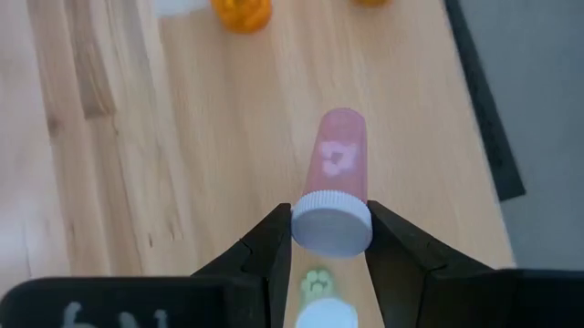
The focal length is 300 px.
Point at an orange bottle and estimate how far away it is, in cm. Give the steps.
Location: (244, 15)
Endpoints: (218, 16), (269, 16)
Apparent span = 269 - 218 = 51 px
True span ≈ 3.4 cm
Distance = focal length × true span / apparent span = 300 × 3.4 / 51 = 20.0 cm
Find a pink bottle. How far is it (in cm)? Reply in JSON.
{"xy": [331, 215], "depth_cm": 8.8}
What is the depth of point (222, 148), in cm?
19.3
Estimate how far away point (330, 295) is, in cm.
18.0
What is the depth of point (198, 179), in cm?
19.1
